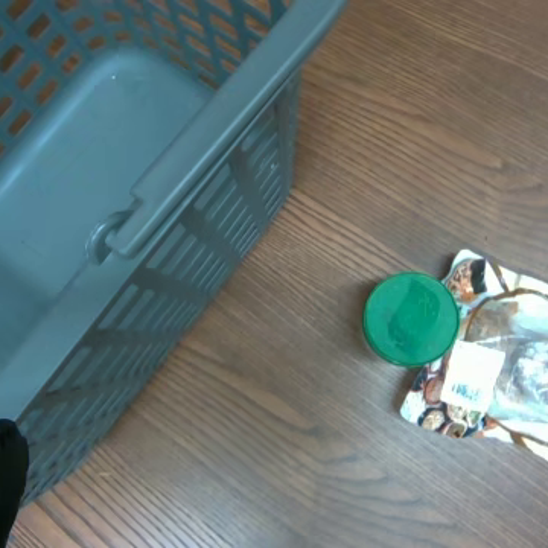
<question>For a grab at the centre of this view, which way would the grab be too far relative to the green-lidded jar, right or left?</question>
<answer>Left</answer>
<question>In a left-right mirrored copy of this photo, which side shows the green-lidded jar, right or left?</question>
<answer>Left</answer>
